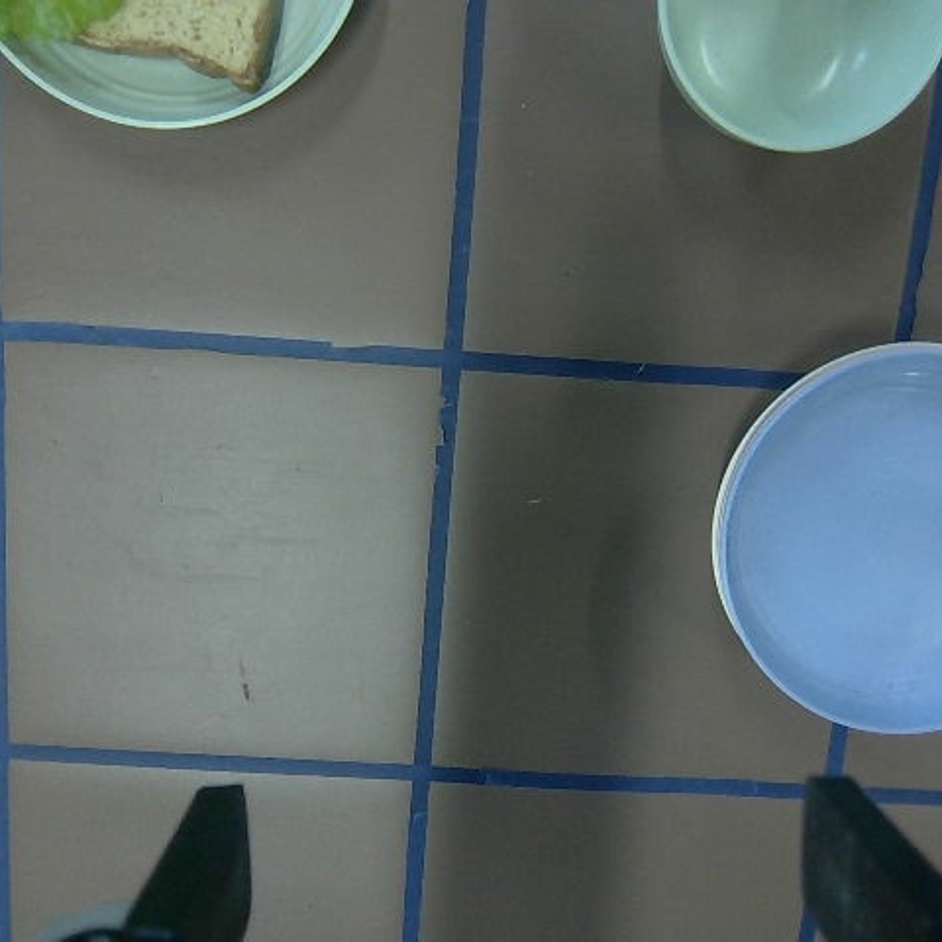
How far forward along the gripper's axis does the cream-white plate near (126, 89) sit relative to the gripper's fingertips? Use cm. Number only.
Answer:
31.7
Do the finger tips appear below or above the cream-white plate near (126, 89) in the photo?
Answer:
below
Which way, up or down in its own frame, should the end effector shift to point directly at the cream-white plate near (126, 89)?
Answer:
up
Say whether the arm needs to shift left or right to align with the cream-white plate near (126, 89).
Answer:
left
